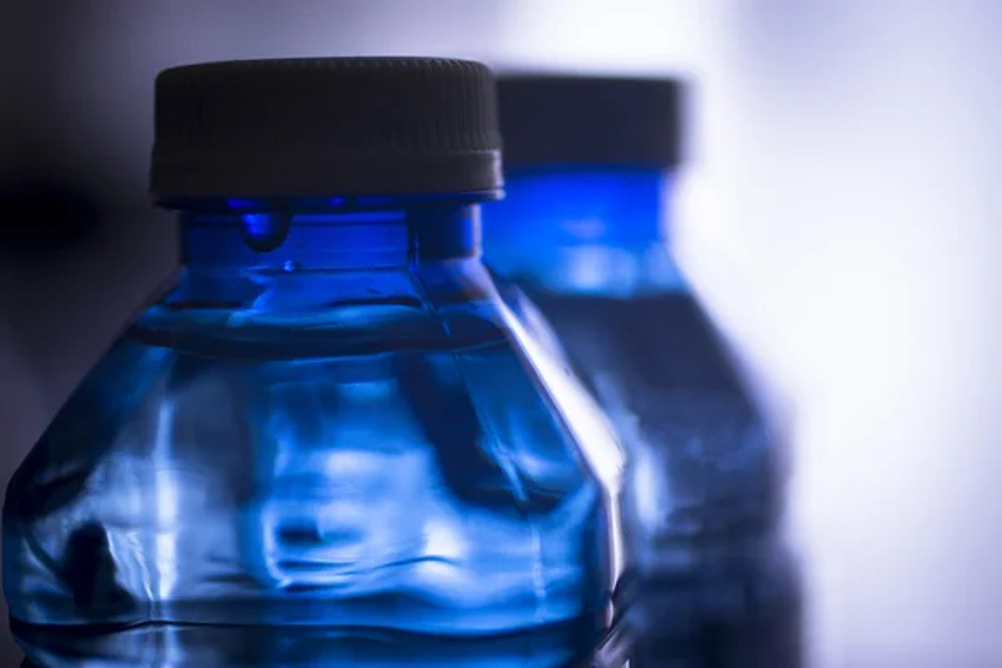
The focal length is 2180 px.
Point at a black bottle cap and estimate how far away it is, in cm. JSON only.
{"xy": [324, 127], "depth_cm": 18.6}
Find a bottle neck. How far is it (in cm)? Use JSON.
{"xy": [328, 234], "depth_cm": 19.7}
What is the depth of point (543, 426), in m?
0.203
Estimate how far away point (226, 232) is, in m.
0.199
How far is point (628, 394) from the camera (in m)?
0.258
